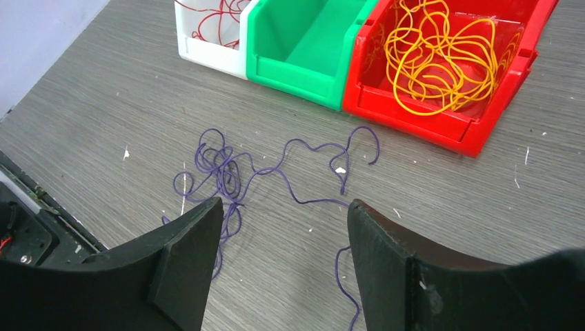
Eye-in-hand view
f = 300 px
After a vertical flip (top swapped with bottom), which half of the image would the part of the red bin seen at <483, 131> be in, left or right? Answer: Right
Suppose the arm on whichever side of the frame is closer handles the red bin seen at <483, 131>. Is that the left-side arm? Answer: No
